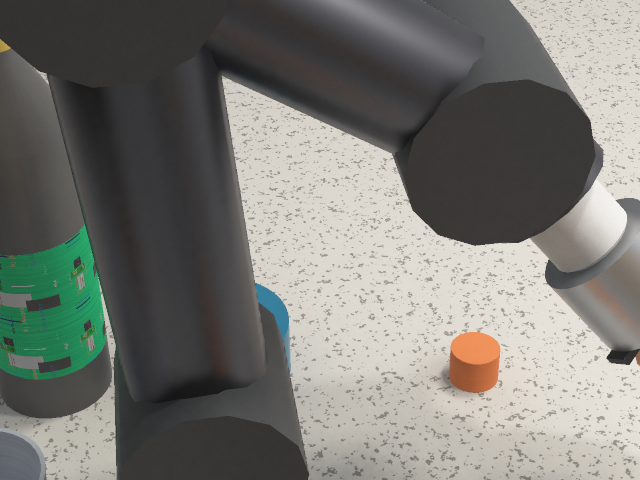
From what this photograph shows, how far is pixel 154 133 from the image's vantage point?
60.6cm

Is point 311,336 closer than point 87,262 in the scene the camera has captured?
No

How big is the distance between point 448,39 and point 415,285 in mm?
435

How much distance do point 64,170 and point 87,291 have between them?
0.107 m

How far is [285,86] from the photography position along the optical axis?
2.111 feet

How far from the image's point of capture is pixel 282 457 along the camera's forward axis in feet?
2.363

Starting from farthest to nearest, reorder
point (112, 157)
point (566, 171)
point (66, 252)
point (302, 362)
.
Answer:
point (302, 362) > point (66, 252) > point (566, 171) > point (112, 157)

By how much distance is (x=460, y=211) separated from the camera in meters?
0.724

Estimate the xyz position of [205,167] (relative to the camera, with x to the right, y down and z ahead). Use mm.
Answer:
(-57, -36, 632)

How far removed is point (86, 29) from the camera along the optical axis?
550 mm

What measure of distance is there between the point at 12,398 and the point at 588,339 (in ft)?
1.504

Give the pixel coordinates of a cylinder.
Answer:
(474, 362)

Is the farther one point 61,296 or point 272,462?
point 61,296

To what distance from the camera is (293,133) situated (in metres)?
1.299

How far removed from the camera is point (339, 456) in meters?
0.929

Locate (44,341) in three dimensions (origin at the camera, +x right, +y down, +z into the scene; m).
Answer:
(-0.200, 0.074, 0.923)

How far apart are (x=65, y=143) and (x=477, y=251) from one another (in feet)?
1.839

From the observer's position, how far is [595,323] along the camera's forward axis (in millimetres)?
788
